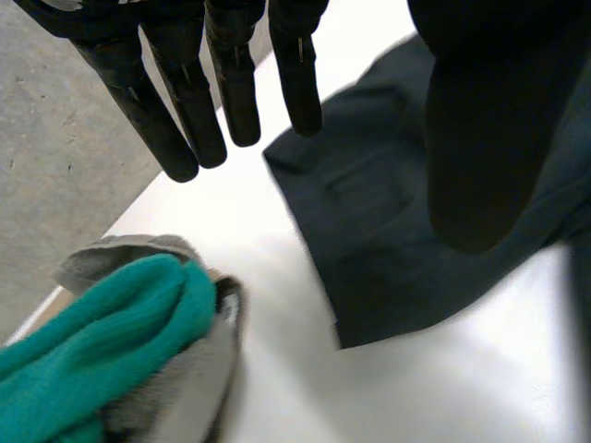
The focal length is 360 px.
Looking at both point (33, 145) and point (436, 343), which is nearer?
point (436, 343)

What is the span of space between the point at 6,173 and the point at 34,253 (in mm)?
118

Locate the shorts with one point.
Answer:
(397, 221)

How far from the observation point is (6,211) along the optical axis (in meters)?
0.480

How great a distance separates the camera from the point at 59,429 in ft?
0.564

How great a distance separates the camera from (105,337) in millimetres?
199

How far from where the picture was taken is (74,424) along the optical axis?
0.178 meters

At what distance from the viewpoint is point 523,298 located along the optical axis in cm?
21.0

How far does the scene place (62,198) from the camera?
0.519m

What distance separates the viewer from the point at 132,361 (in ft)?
0.644

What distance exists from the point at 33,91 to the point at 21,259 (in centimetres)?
23.2

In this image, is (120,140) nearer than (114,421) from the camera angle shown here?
No

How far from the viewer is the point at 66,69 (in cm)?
47.9

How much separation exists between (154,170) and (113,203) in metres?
0.082

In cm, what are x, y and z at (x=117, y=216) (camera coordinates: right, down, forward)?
(-28.4, -1.3, 57.3)

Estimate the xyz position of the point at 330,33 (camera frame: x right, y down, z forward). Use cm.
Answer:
(5.5, -31.1, 58.6)

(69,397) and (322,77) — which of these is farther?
(322,77)
